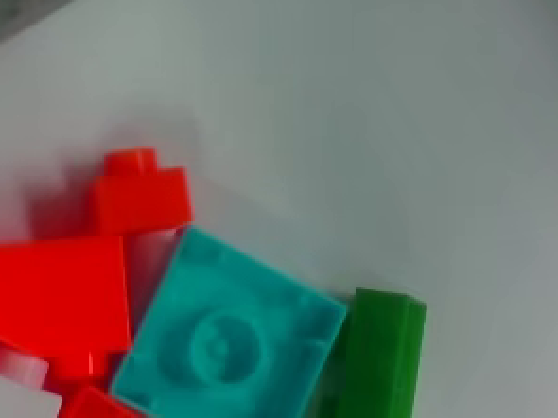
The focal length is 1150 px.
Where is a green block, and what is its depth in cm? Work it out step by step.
Pixel: (367, 390)
Opposite edges: (323, 379), (415, 391)
Span in pixels = sqrt((415 - 323)**2 + (391 - 379)**2) = 93 px
Physical span ~ 1.5 cm
Distance = focal length * physical span / span in pixels = 1150 * 1.5 / 93 = 18.5 cm
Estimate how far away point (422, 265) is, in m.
0.210
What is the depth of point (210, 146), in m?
0.206
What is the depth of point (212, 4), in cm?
20.8
